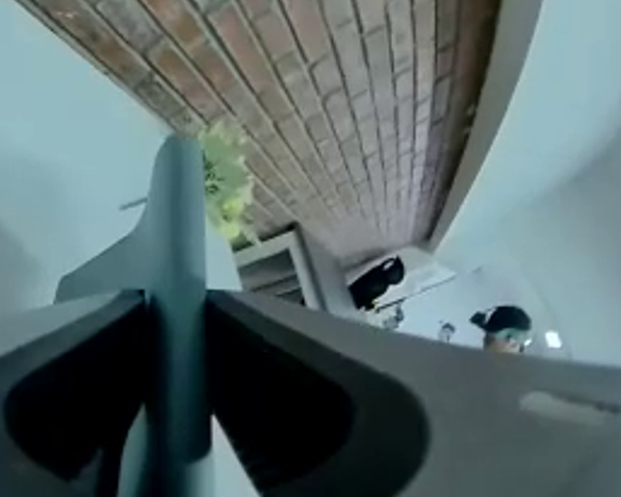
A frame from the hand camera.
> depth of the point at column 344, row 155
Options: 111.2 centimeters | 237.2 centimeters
111.2 centimeters
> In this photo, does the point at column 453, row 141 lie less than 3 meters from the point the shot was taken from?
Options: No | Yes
Yes
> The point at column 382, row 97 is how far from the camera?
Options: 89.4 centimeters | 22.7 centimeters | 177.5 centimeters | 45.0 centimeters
89.4 centimeters
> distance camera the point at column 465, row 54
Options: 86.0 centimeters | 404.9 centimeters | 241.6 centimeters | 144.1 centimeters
86.0 centimeters
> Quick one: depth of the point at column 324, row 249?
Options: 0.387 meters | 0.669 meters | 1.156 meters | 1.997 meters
1.997 meters
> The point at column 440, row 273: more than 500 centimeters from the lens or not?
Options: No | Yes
No
